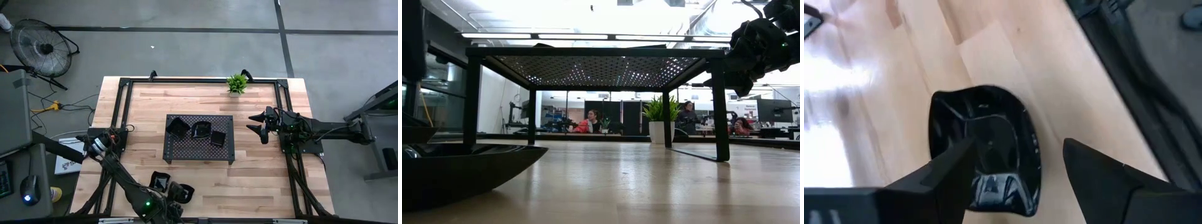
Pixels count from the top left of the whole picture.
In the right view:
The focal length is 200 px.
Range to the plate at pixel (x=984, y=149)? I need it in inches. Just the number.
6.1
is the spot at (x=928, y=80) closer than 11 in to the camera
Yes
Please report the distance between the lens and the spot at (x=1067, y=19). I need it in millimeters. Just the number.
152
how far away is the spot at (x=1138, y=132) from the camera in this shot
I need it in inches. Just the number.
5.3
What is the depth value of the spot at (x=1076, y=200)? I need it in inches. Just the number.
5.7
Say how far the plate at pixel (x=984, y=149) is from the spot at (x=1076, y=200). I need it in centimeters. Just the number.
7.6
